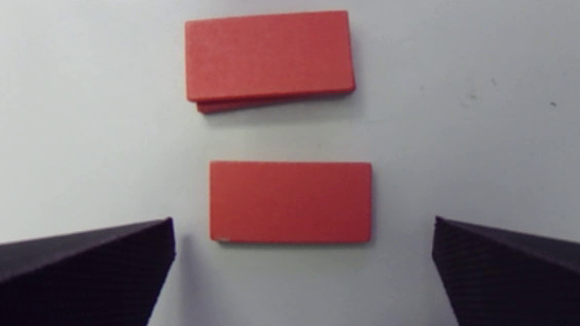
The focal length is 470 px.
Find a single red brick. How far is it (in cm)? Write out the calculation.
Pixel: (289, 202)
Edge pixels: (209, 202), (372, 202)
Apparent size = 372 - 209 = 163 px
True size ~ 4.2 cm
Depth = focal length * true size / apparent size = 470 * 4.2 / 163 = 12.1 cm
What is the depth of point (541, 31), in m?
0.129
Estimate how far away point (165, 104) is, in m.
0.123
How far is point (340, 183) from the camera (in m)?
0.118
